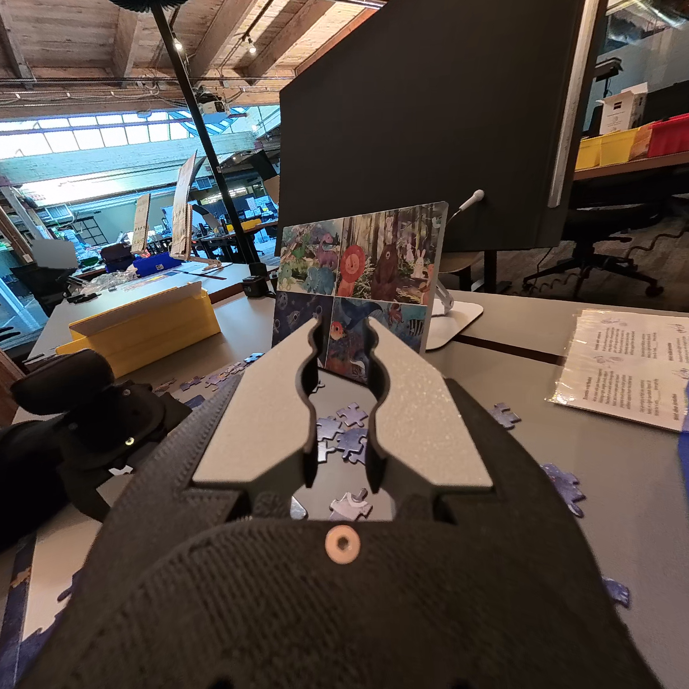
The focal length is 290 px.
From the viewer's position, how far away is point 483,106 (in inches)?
11.35

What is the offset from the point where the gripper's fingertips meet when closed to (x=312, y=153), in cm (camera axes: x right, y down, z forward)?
(-5.2, -29.5, 31.5)

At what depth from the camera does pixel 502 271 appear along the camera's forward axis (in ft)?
8.14

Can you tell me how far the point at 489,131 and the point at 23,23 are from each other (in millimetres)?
6021

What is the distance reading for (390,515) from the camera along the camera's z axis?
0.765 ft

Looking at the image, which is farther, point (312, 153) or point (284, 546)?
point (312, 153)

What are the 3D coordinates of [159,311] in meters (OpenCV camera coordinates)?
(-0.380, -0.068, 0.595)

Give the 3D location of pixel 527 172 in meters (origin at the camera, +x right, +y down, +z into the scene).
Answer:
(0.172, -0.162, 0.271)

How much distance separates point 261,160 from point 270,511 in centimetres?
316.4

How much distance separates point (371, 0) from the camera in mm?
3953

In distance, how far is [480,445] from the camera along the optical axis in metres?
0.07

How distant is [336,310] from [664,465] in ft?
1.16

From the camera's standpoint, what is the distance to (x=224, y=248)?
4855 mm

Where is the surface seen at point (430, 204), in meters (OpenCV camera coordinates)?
(0.093, -0.152, 0.314)

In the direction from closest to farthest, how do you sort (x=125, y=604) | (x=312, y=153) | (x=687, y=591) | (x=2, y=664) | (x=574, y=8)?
(x=125, y=604) → (x=687, y=591) → (x=2, y=664) → (x=574, y=8) → (x=312, y=153)

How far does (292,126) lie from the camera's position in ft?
1.63

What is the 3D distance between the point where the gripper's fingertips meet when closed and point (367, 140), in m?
0.35

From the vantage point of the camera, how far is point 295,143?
49.4 centimetres

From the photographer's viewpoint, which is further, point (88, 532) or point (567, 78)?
point (88, 532)

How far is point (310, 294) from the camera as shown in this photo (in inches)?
18.11

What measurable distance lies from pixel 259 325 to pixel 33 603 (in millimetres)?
514

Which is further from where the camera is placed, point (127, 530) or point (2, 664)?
point (2, 664)

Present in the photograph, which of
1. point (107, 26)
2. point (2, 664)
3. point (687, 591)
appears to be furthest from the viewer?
point (107, 26)

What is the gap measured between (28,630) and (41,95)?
674.8 cm

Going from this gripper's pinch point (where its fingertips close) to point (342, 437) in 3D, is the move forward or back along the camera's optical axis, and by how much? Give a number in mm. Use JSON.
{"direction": "forward", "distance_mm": 163}

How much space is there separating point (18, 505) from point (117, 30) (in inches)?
246.92

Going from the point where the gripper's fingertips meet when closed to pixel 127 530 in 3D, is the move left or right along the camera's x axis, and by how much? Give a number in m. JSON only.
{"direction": "left", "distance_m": 0.042}
